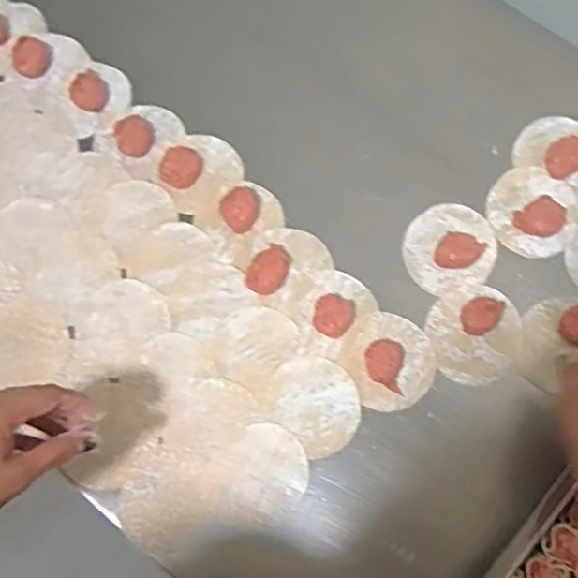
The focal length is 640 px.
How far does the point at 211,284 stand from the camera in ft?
1.950

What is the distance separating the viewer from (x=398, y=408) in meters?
0.529

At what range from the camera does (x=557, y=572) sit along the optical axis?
43.2 cm

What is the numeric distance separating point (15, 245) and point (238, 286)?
0.210 metres

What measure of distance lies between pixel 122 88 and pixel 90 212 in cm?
13.6

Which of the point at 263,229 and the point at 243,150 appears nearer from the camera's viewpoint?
the point at 263,229

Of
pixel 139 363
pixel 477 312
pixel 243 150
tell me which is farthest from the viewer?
pixel 243 150

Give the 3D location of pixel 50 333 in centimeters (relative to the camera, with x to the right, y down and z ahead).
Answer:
(-20.7, 4.2, 60.7)

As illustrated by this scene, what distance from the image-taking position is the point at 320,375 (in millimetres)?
547

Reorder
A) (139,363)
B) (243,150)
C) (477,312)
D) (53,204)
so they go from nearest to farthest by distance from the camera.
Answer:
(477,312) < (139,363) < (53,204) < (243,150)

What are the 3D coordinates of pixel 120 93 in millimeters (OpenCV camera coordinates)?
(-158, -185, 682)

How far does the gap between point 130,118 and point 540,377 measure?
44.5 centimetres

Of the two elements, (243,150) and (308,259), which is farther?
(243,150)

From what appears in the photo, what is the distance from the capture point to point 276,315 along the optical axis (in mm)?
575

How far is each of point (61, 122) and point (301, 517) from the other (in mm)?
445

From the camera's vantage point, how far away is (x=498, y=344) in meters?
0.532

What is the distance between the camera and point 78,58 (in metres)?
0.694

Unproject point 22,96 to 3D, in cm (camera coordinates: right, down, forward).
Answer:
(-25.2, -18.2, 69.8)

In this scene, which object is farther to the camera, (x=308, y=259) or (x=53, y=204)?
(x=53, y=204)

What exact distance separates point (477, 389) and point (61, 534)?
3.250ft

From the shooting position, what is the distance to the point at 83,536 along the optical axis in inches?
48.84

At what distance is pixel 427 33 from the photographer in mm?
764

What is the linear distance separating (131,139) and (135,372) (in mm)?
224
